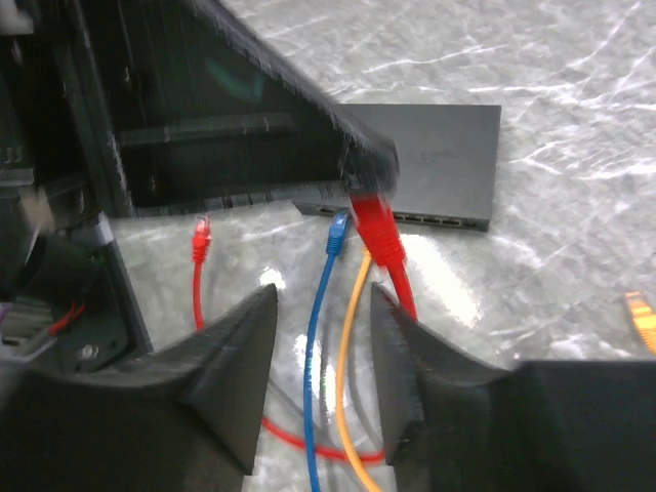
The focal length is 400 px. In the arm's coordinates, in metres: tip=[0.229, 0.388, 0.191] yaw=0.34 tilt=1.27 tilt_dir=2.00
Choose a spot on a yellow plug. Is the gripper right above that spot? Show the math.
Yellow plug: pixel (641, 310)
Spot straight below the gripper: (395, 351)
Gap right in the picture ≈ 0.168 m
Gap up in the picture ≈ 0.021 m
Picture right, in the arm's axes = (cos(yaw), sin(yaw)) = (cos(0.34), sin(0.34)) = (0.943, 0.333)
Picture up, in the arm's axes = (-sin(yaw), cos(yaw)) = (-0.333, 0.943)
Move = gap right * picture right + gap up * picture up = 0.168 * (0.943, 0.333) + 0.021 * (-0.333, 0.943) = (0.151, 0.076) m
Target = tip + move = (0.229, 0.388) + (0.151, 0.076) = (0.380, 0.464) m
Length of the move = sqrt(0.151^2 + 0.076^2) = 0.169 m
Lined up (within 0.02 m)? 0.169 >= 0.02, so no
